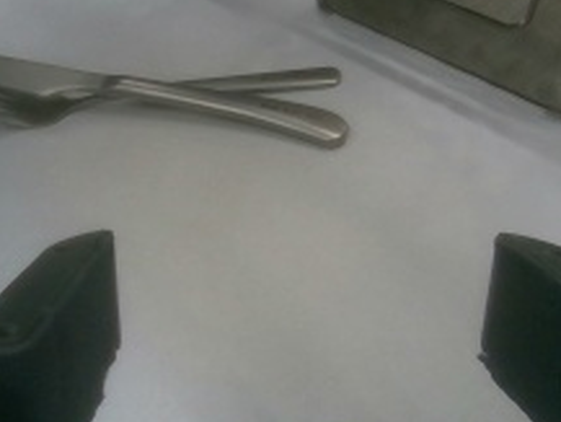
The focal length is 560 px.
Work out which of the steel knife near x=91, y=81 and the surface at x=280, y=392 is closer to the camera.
That's the surface at x=280, y=392.
